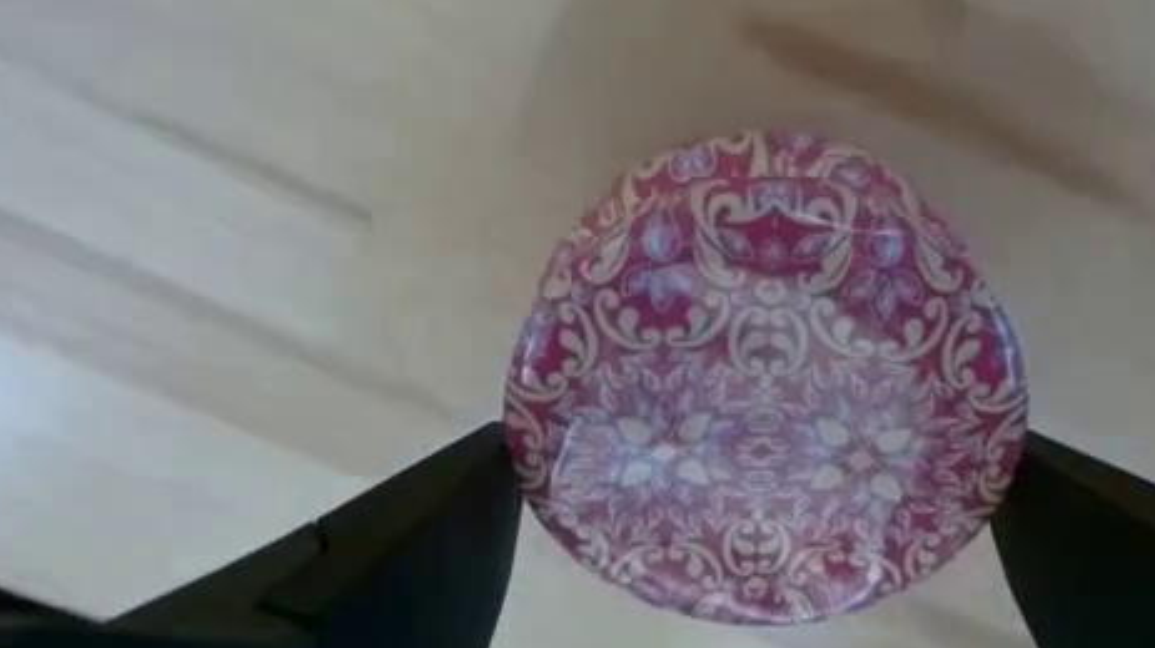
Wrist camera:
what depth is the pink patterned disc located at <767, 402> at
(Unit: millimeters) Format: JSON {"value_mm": 89}
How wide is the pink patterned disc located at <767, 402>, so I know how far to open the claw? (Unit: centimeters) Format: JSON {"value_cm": 5.7}
